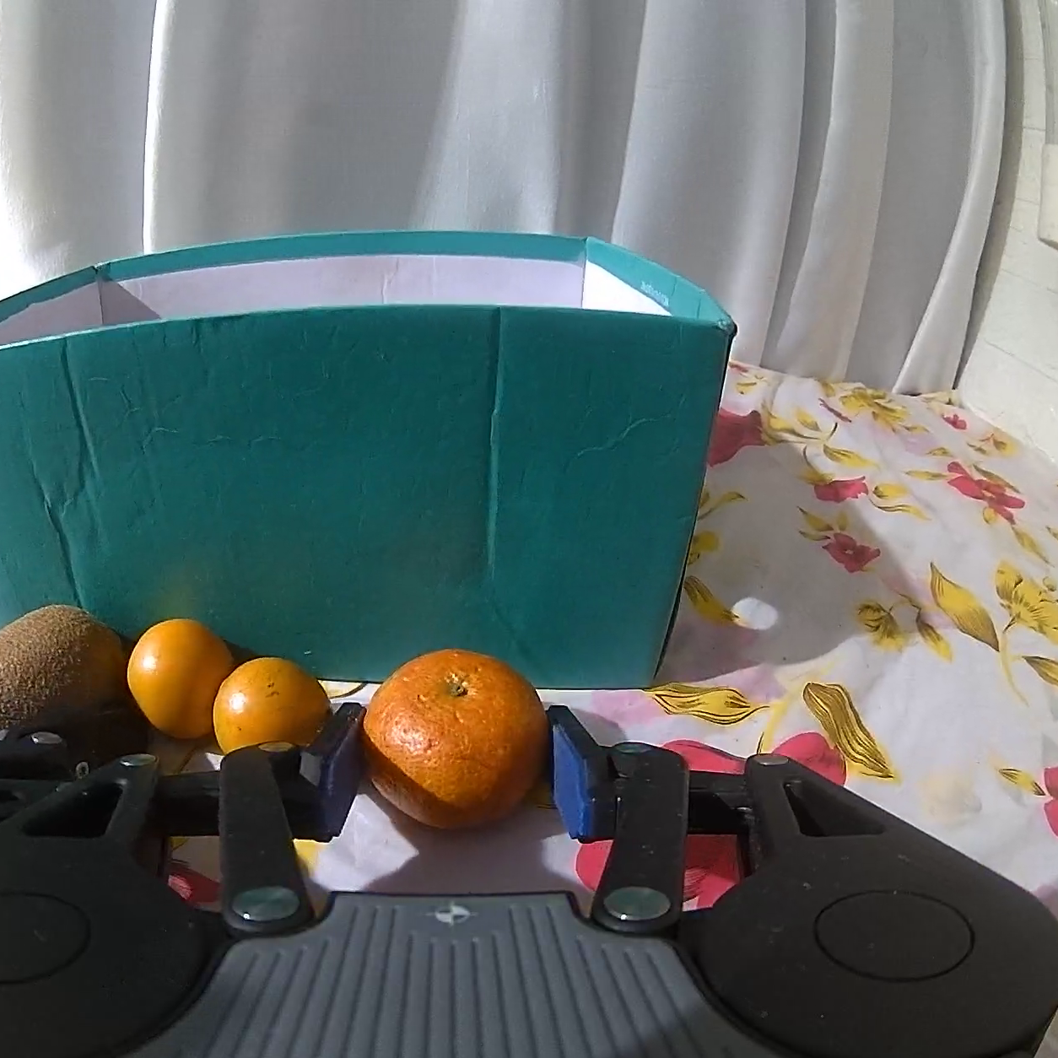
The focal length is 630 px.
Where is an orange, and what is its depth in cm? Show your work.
Location: (454, 729)
Opposite edges: (365, 749), (548, 727)
Size in pixels = sqrt((548 - 365)**2 + (749 - 727)**2) = 184 px
Physical size ~ 3.9 cm
Depth = focal length * physical size / size in pixels = 630 * 3.9 / 184 = 13.4 cm
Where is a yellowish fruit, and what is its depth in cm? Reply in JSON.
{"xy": [267, 699], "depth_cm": 14.8}
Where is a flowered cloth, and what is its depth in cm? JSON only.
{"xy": [899, 614], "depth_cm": 21.3}
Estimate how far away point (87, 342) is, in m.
0.126
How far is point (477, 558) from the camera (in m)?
0.159
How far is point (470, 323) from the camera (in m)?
0.125
